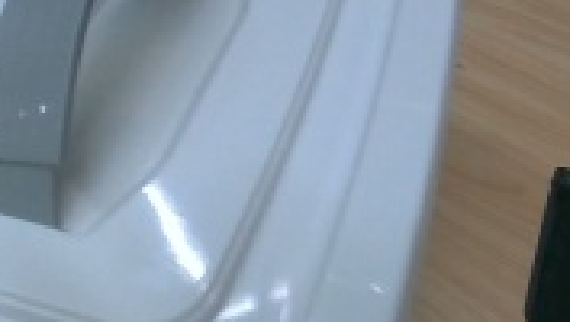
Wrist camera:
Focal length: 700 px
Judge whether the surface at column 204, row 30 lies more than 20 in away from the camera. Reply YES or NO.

NO.

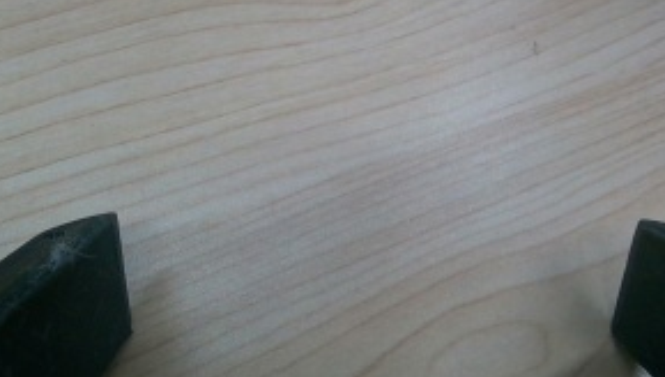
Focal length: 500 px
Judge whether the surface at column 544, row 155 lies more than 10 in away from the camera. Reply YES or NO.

NO.

